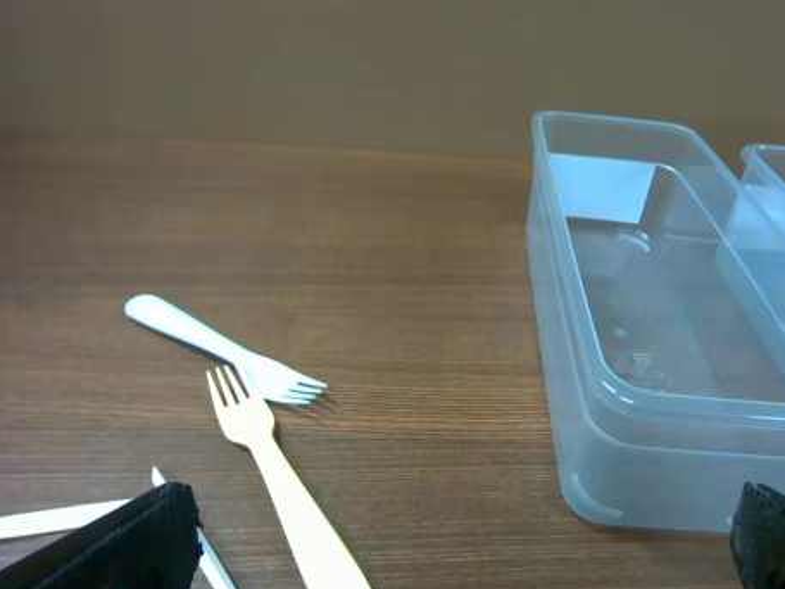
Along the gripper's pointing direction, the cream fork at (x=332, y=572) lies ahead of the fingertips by 9.5 centimetres.
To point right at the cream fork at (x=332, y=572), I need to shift 5.8 centimetres to the left and 13.4 centimetres down.
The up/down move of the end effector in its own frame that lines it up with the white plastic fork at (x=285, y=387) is 10.7 centimetres down.
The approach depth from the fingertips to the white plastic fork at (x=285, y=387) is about 19.7 centimetres.
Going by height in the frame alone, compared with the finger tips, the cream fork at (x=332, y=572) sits lower.
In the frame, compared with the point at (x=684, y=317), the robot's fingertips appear lower.
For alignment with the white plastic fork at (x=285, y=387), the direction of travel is left.
